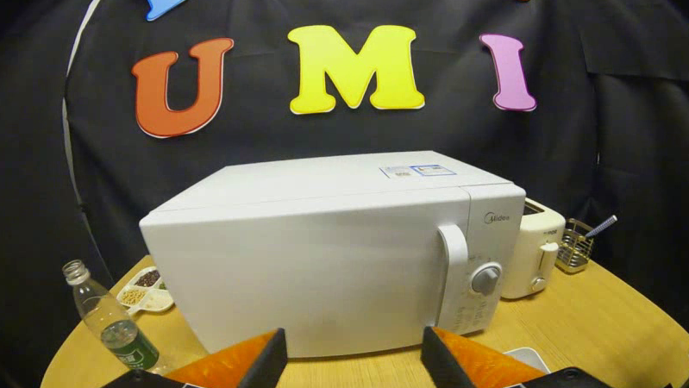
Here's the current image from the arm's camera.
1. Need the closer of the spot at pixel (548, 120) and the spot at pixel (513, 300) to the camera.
the spot at pixel (513, 300)
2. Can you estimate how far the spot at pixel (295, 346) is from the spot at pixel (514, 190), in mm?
324 millimeters
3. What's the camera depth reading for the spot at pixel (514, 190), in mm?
243 millimeters
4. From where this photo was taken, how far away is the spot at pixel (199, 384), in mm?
71 millimeters
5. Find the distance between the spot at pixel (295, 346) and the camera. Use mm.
287 millimeters
